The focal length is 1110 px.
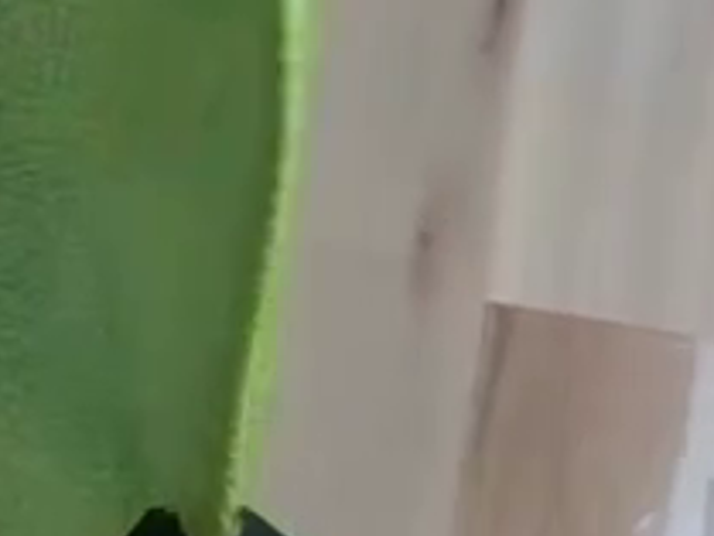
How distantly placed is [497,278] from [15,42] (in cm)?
7.8

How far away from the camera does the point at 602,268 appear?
17.9cm

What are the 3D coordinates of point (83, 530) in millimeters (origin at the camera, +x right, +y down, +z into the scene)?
(-32, 31, 125)

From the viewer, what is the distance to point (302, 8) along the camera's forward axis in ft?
0.502

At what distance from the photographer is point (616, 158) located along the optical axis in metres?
0.180

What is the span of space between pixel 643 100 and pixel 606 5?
15 mm

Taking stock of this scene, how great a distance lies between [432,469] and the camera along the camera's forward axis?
164 millimetres

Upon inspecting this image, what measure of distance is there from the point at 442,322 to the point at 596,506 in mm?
39

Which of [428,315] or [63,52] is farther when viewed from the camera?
[428,315]

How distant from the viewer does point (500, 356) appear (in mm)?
170

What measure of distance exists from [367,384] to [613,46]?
0.064 meters

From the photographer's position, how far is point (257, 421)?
150 mm

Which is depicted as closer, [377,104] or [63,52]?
[63,52]

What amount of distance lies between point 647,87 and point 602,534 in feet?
0.223

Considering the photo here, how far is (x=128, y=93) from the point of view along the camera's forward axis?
133 mm

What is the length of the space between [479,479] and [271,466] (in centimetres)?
3.3

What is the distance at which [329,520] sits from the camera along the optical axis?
15.6cm

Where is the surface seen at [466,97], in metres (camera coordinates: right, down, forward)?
(0.014, -0.024, 0.168)

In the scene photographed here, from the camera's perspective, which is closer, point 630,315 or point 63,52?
point 63,52

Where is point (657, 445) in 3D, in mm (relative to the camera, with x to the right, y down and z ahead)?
(45, 28, 183)

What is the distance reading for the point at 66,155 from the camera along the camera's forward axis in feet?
0.426
